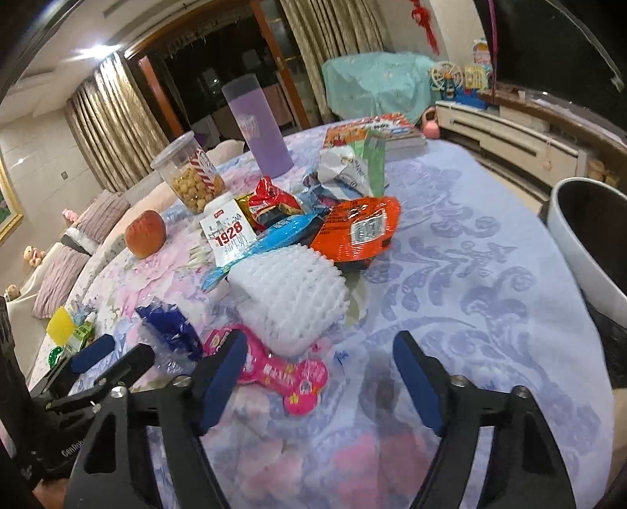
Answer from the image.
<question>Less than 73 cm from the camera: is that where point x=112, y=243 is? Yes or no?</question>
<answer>No.</answer>
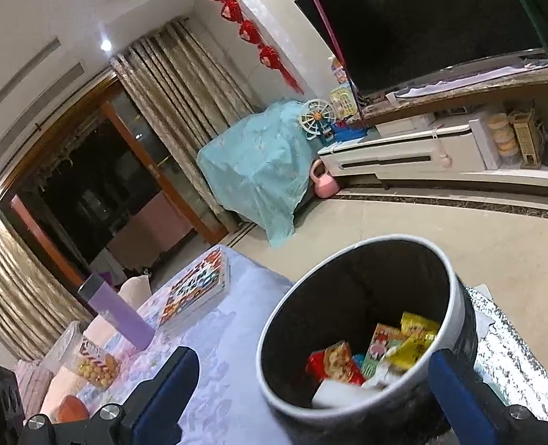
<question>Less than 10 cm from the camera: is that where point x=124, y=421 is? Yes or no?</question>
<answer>Yes.</answer>
